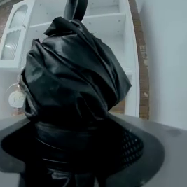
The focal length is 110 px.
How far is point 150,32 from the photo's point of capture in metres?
0.68

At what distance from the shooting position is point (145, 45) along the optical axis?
0.81m

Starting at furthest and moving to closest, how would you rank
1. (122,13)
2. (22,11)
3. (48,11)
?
1. (48,11)
2. (22,11)
3. (122,13)

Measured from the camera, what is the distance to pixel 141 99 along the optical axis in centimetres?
84.0

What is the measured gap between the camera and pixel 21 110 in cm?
96.0

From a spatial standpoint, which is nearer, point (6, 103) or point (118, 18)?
point (118, 18)

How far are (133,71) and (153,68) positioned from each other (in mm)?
315

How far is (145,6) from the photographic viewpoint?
62.6 cm

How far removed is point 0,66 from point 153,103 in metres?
1.18

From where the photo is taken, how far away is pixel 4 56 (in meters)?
0.62

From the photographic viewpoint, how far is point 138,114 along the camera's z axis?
53.4 centimetres

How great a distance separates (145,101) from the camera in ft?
2.74

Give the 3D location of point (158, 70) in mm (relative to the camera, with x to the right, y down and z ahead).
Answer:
(420, -125, 642)

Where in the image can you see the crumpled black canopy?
[73, 72]

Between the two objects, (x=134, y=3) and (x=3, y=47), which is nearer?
(x=3, y=47)

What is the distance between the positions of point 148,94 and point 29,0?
128.9cm

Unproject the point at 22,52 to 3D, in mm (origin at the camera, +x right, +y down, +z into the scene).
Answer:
(-497, -271, 599)

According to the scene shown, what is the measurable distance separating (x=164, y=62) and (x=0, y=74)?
1.21 meters
